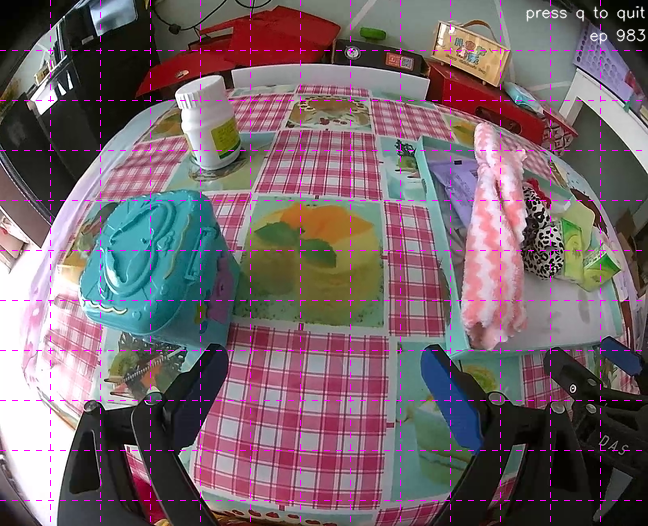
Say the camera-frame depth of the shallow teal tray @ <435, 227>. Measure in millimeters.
185 mm
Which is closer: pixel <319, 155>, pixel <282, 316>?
pixel <282, 316>
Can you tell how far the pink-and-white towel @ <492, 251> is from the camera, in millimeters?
128 mm
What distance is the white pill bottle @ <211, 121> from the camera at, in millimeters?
183 mm
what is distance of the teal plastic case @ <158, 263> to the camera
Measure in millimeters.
90 mm
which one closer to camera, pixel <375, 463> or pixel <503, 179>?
pixel <375, 463>
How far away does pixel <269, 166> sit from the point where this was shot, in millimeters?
235 mm
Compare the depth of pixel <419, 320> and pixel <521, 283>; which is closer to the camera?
pixel <521, 283>
